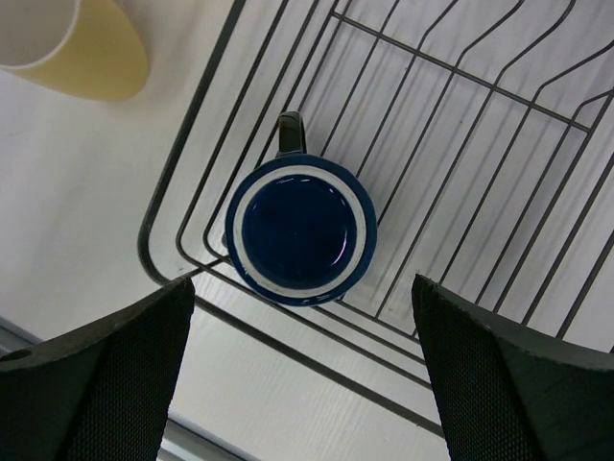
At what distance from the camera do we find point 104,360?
83mm

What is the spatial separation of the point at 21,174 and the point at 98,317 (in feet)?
0.47

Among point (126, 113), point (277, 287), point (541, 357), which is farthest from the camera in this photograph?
point (126, 113)

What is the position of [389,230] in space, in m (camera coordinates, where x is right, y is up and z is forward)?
(0.066, 0.000, 0.297)

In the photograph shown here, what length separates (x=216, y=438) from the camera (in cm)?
32.1

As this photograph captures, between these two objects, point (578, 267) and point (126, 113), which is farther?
point (126, 113)

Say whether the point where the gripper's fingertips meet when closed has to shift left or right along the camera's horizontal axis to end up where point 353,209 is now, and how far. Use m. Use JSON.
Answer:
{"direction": "right", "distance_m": 0.027}

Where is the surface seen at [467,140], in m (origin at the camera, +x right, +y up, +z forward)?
(0.126, 0.070, 0.288)

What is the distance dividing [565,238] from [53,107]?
43.5cm

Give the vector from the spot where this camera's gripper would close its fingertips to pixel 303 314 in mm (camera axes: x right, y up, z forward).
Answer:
(1, -47, 159)

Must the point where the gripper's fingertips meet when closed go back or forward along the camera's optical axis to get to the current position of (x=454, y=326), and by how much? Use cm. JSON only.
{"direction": "back", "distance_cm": 4.4}

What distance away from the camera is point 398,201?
0.29 m

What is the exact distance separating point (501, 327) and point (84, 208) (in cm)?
33.3

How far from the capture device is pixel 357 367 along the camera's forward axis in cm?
30.6

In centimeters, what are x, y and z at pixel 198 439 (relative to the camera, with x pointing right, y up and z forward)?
(-9.3, -18.0, 32.3)

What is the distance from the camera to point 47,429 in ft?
0.21

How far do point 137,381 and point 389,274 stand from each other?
22.9 cm

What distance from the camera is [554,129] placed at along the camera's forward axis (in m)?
0.28

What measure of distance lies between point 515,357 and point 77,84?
0.959 feet

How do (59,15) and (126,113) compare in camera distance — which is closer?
(59,15)

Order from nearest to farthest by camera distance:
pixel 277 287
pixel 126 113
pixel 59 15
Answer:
pixel 277 287, pixel 59 15, pixel 126 113

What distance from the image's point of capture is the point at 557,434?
0.06 meters

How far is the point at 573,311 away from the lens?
0.29m

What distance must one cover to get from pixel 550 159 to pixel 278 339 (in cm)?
25.5

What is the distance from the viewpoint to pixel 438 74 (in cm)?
28.7

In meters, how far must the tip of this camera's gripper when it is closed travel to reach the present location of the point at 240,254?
0.06

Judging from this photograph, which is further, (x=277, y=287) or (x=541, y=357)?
(x=277, y=287)
